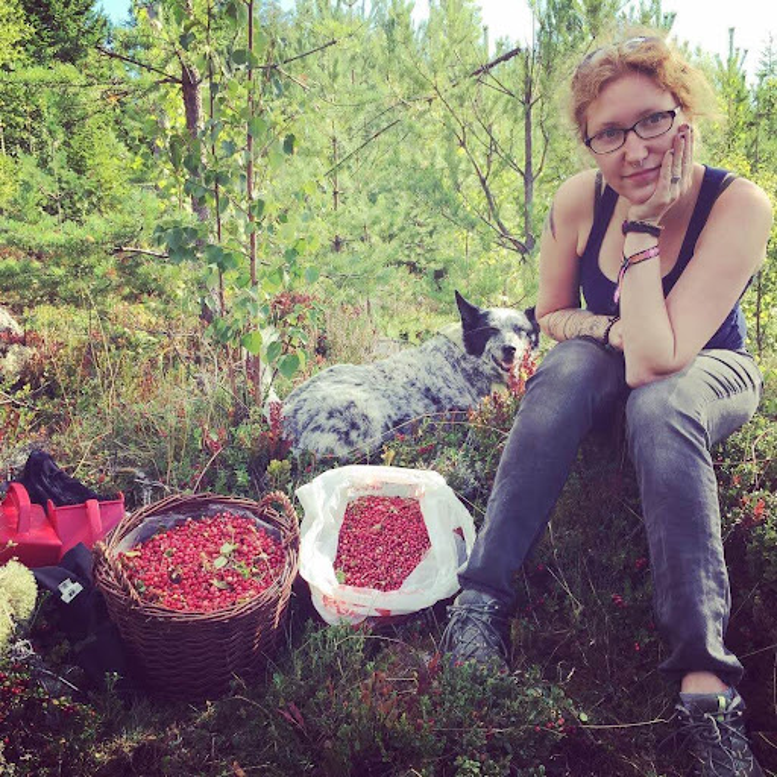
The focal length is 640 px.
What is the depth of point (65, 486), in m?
2.766
